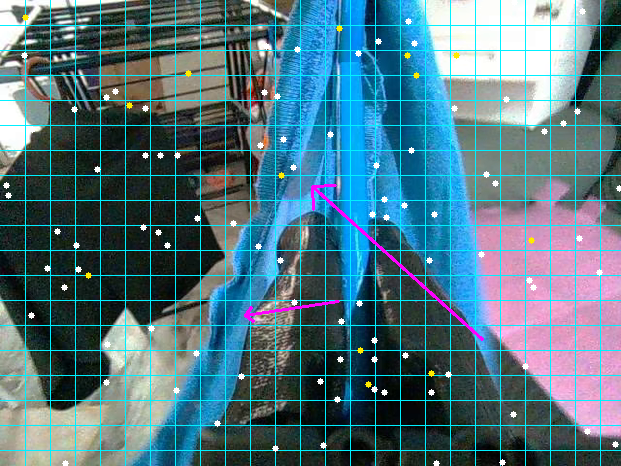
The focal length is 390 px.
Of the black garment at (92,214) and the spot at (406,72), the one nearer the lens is the spot at (406,72).
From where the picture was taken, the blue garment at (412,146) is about 12.7 centimetres away.
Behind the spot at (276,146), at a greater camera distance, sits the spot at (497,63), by 65.2 centimetres.
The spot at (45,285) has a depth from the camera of 57.5 centimetres.
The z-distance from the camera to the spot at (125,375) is 106.5 centimetres.
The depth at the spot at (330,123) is 11.4 centimetres.
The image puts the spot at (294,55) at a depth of 11.5 centimetres.
